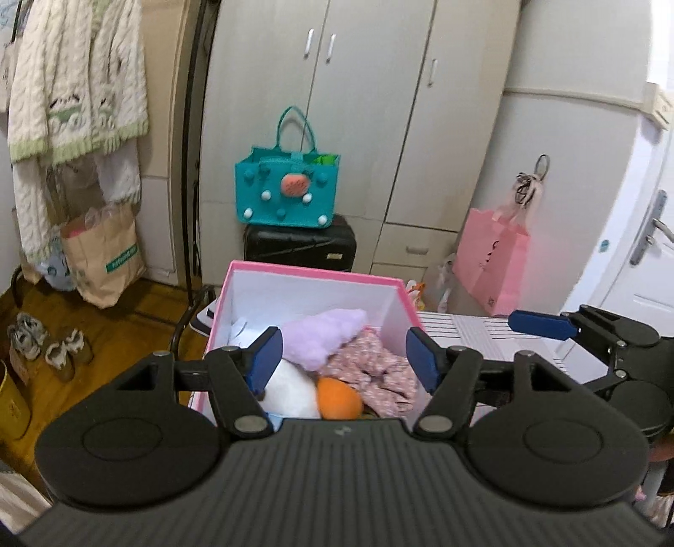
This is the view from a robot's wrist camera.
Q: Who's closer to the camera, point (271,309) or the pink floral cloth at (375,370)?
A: The pink floral cloth at (375,370).
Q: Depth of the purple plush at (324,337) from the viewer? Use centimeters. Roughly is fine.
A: Approximately 28cm.
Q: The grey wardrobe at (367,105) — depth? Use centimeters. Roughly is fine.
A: Approximately 95cm.
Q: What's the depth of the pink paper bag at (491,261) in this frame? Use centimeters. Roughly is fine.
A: Approximately 91cm.
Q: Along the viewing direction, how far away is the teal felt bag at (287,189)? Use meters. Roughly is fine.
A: Approximately 0.85m.
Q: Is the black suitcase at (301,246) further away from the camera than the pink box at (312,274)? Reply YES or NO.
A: YES.
